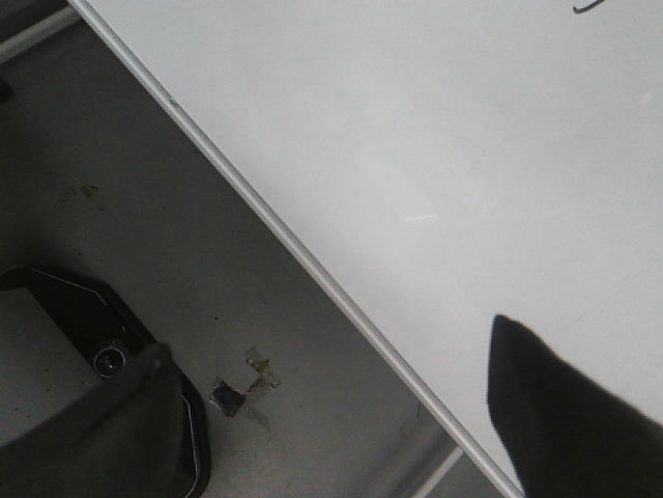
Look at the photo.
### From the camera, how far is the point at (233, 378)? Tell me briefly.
Depth: 108.1 centimetres.

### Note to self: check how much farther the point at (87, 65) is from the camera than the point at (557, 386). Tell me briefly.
Roughly 108.1 centimetres farther from the camera.

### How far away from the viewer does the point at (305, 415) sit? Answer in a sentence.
It's about 109.2 centimetres away.

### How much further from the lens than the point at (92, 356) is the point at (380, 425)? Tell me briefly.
Around 25.3 centimetres deeper.

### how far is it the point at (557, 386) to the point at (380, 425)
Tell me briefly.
~109.8 centimetres

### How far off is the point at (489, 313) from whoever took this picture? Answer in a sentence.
The point at (489, 313) sits about 38.1 centimetres away.

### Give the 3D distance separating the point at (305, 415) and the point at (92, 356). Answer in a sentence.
It's about 45.2 centimetres.

